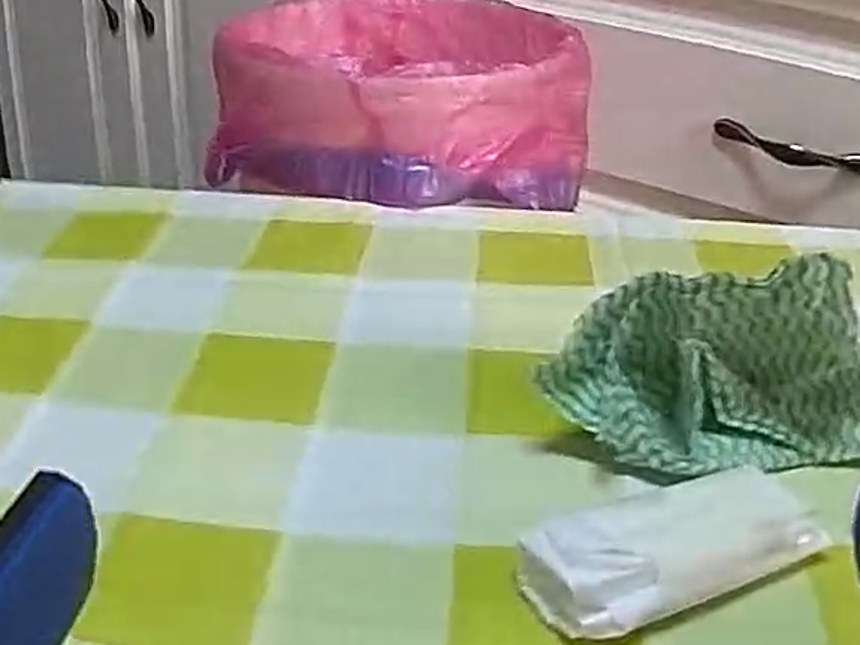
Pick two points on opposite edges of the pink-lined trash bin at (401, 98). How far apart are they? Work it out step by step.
True span ≈ 22.3 cm
Opposite edges: (217, 86), (586, 110)
Apparent span = √((586 − 217)² + (110 − 86)²) = 370 px
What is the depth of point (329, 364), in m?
0.369
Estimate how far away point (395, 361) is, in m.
0.373
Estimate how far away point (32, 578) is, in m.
0.091
